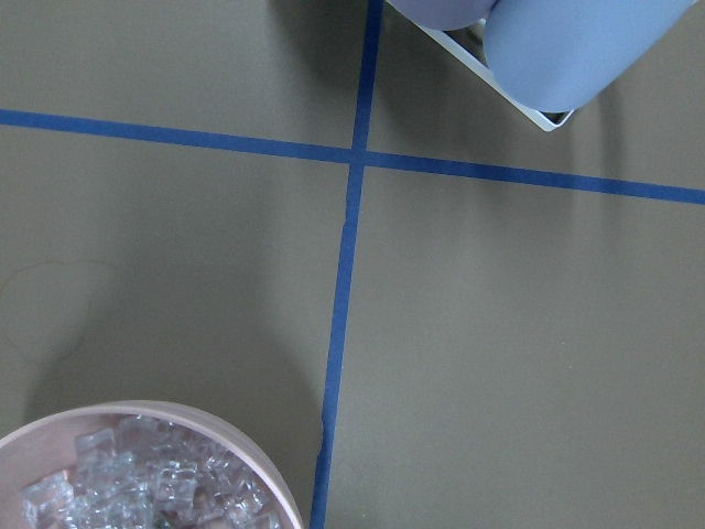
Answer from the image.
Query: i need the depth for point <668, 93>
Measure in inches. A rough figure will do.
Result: 14 inches
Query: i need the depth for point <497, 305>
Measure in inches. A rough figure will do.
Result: 14 inches
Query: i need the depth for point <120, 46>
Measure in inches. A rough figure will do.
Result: 13 inches
